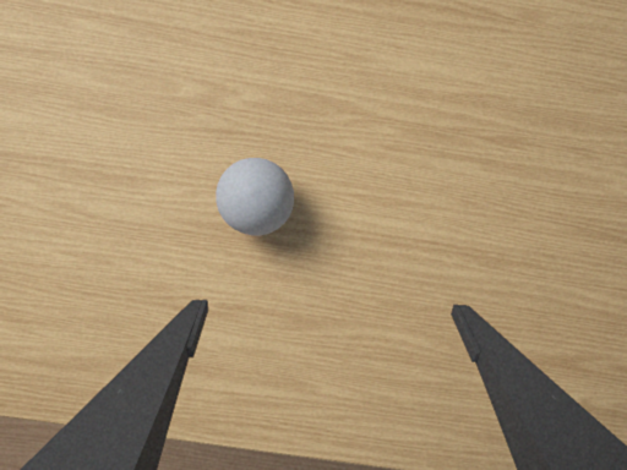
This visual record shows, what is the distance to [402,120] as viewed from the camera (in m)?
0.355

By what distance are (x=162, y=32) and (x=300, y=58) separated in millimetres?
118

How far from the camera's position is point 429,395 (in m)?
0.346

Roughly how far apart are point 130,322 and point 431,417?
260 millimetres

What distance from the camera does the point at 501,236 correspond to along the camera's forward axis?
354 mm

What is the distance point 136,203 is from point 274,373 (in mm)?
181

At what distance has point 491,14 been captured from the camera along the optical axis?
36.2 centimetres

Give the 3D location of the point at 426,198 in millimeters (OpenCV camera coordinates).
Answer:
(96, -31, 353)

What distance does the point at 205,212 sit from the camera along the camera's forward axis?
13.59 inches

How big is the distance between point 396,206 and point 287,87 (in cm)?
13.6

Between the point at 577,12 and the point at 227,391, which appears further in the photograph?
the point at 577,12

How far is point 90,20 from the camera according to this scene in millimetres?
348

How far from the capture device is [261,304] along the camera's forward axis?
344mm

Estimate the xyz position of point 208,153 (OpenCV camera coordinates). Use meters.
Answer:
(-0.087, -0.068, 0.347)

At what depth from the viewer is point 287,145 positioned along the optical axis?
1.149 ft

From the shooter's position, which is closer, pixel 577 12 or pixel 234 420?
pixel 234 420
